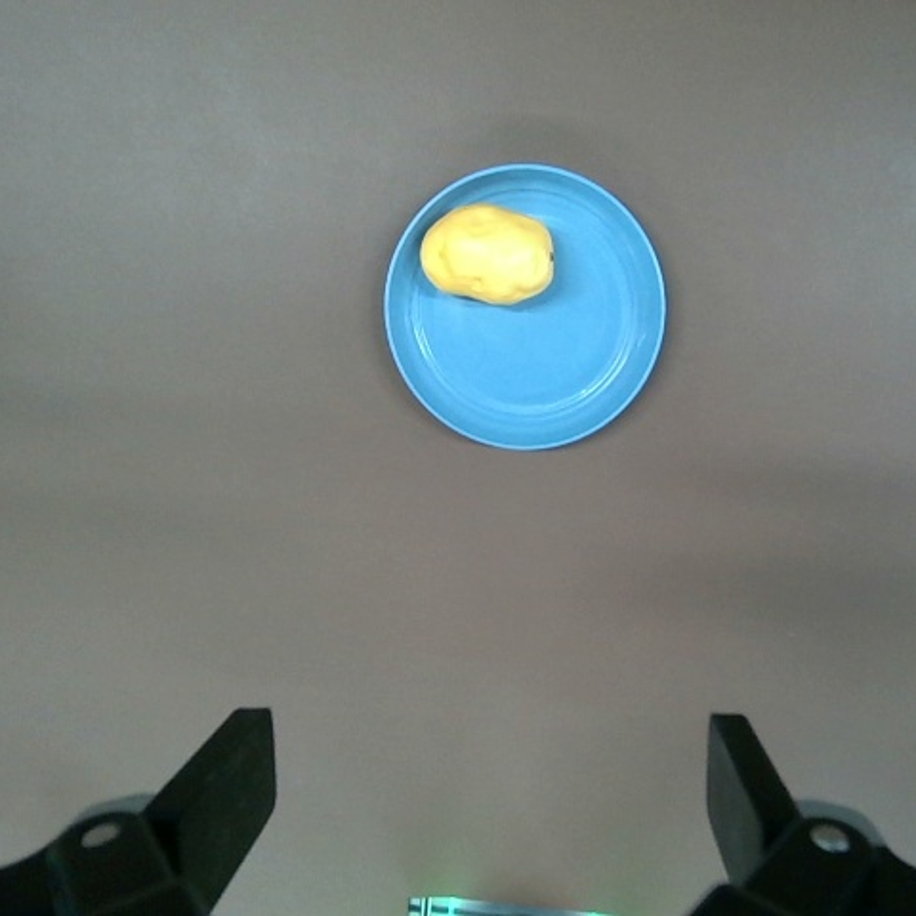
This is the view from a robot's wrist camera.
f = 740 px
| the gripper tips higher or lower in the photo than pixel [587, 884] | Higher. |
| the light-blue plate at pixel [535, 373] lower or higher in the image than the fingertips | Higher. |
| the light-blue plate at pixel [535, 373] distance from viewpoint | 21.8 inches. |
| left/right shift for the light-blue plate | Right by 0.2 inches. |
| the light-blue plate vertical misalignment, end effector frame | Up by 3.1 inches. |
